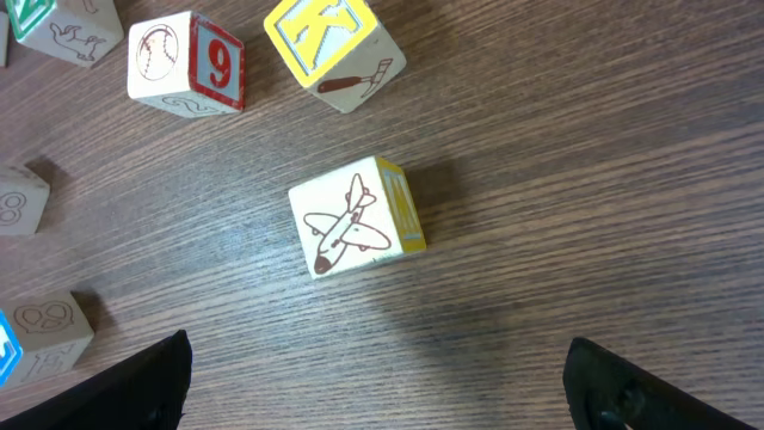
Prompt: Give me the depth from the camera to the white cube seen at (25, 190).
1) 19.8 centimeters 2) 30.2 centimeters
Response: 1)

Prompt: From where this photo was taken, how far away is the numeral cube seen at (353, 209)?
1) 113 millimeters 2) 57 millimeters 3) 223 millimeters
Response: 1)

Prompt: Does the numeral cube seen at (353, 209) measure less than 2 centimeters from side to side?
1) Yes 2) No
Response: 2)

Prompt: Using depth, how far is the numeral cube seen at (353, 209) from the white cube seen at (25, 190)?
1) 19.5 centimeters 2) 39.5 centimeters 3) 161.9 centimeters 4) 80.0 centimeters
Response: 1)

